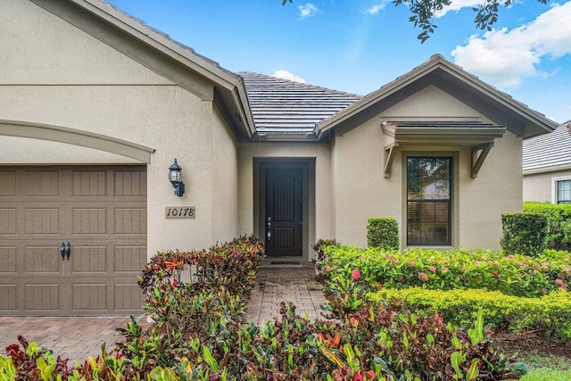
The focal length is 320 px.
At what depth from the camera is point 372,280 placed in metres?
5.16

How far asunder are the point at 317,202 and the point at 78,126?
5.93 metres

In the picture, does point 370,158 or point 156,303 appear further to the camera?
point 370,158

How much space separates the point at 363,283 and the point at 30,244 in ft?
19.6

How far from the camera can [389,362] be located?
7.25 feet

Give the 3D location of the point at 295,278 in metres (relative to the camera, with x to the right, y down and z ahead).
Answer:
(0.26, 2.24, 7.98)

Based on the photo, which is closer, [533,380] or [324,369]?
[324,369]

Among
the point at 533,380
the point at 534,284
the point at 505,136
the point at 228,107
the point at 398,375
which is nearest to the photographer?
the point at 398,375

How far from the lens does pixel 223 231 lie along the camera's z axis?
6691mm

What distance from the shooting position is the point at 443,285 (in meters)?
5.06

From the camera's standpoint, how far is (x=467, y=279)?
5.11 m

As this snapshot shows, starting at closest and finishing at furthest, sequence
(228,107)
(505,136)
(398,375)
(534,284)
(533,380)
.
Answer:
(398,375) → (533,380) → (534,284) → (228,107) → (505,136)

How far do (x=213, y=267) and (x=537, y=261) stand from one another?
553cm

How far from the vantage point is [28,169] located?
5.71 meters

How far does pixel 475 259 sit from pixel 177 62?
6.30 m

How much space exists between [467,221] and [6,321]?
393 inches

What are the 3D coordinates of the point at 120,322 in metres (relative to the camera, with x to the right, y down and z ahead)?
(-2.85, 2.28, 5.45)

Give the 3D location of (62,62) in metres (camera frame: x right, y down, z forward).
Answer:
(-3.81, -2.19, 5.38)

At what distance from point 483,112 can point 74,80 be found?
906cm

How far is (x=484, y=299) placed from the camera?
4594mm

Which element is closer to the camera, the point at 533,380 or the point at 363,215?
the point at 533,380

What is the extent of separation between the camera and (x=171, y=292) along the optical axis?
13.2ft

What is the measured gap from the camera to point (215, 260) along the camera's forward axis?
4953 mm
